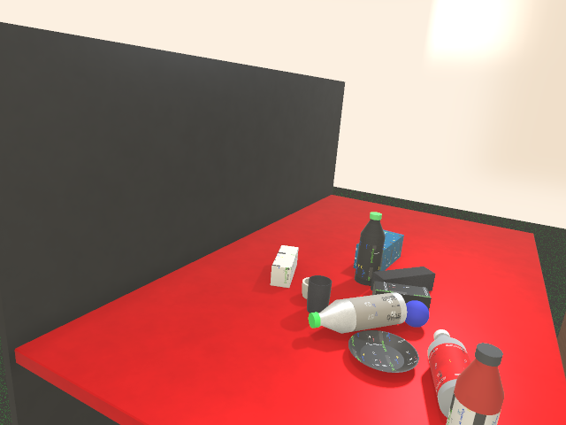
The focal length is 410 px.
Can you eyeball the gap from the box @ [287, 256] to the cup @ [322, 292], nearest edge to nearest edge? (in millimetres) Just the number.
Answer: 91
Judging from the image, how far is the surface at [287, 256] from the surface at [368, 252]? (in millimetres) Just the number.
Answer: 209
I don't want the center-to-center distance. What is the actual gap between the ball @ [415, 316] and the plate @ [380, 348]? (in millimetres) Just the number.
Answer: 66
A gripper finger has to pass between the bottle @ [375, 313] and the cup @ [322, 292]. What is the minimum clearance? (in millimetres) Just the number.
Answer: 27
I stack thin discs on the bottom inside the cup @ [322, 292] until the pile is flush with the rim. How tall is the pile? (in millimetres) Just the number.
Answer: 70
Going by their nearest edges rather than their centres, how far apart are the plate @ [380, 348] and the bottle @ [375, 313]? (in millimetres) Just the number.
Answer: 8
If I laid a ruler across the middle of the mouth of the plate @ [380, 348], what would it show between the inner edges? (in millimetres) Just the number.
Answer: 126
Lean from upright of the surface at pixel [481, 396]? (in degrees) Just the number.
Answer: 22
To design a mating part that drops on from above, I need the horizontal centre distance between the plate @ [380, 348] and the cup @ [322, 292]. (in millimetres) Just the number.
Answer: 195
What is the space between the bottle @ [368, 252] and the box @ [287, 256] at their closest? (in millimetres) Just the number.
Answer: 162
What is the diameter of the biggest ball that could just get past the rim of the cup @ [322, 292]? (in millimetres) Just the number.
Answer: 49
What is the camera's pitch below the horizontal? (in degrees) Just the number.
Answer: 16
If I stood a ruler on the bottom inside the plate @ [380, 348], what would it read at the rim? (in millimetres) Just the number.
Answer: 14
